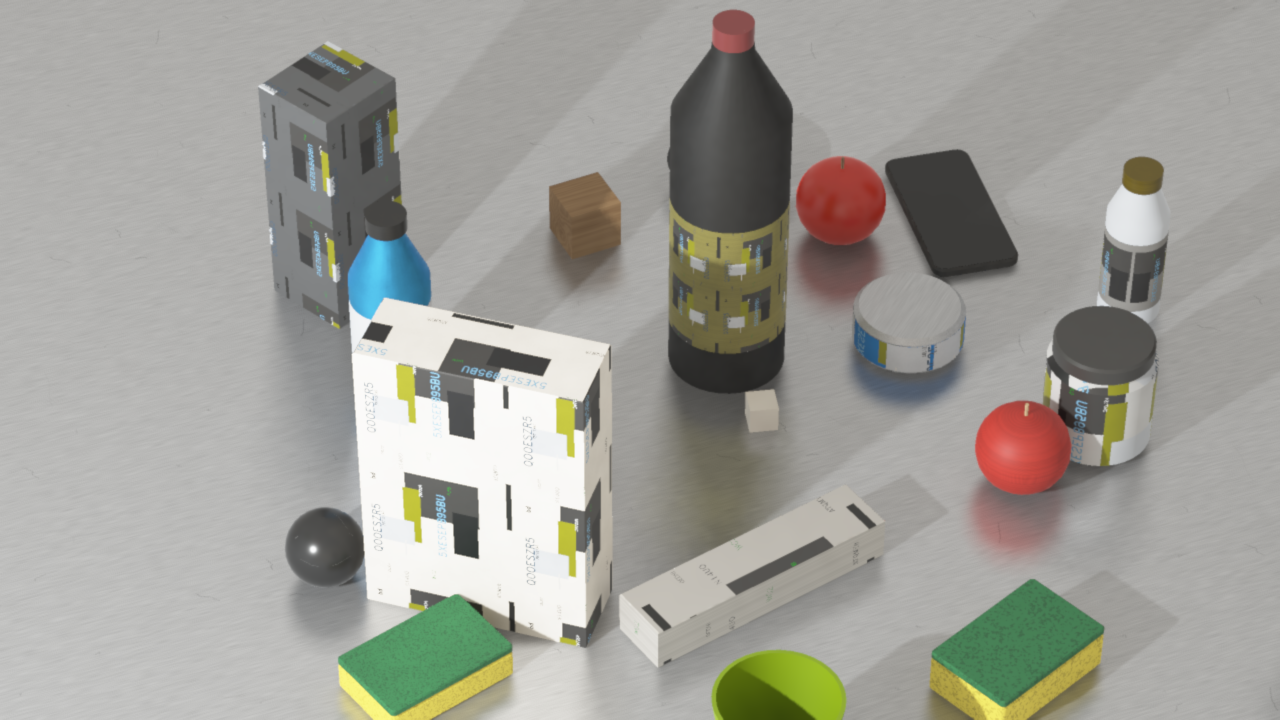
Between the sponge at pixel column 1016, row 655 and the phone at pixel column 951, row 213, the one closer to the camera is the sponge.
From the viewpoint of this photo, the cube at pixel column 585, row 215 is 295 centimeters away.
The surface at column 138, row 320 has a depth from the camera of 292 centimeters.
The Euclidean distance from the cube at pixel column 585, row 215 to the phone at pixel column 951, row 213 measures 29 centimeters.
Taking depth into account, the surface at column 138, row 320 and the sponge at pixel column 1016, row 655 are 75 centimeters apart.
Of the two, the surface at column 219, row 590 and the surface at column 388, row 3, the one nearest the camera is the surface at column 219, row 590.
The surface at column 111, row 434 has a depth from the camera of 282 centimeters.
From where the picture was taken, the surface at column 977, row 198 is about 302 centimeters away.
